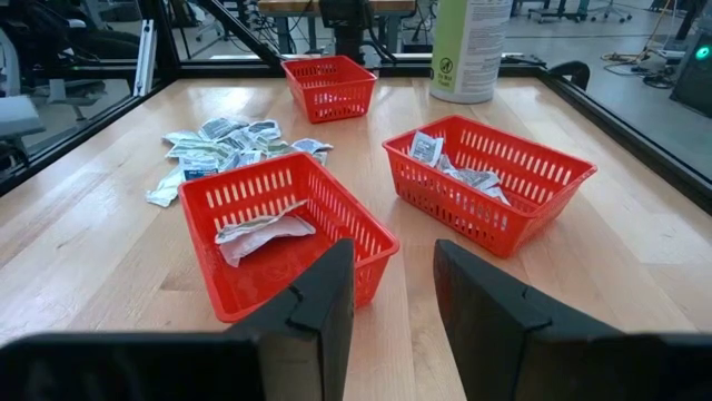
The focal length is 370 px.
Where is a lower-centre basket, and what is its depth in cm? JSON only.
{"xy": [248, 193], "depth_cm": 30.9}
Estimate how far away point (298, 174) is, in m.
0.326
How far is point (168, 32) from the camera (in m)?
0.660
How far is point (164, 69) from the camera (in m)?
0.682
